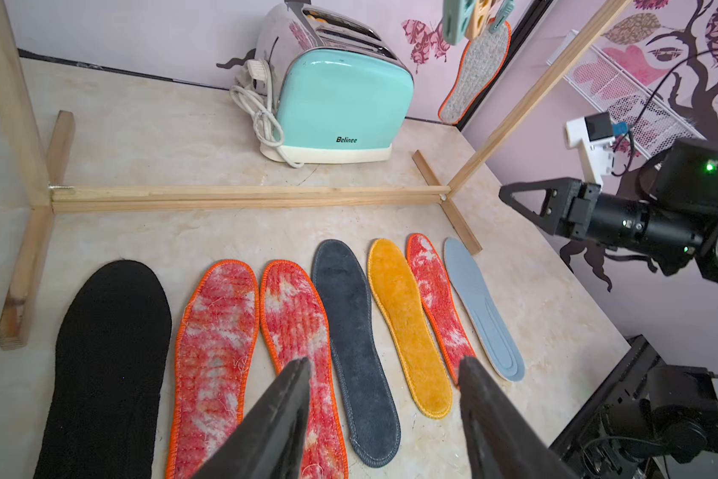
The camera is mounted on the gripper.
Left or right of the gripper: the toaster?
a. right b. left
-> b
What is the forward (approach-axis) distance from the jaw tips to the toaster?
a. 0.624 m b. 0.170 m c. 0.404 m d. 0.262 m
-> c
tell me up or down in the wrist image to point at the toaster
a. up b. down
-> a
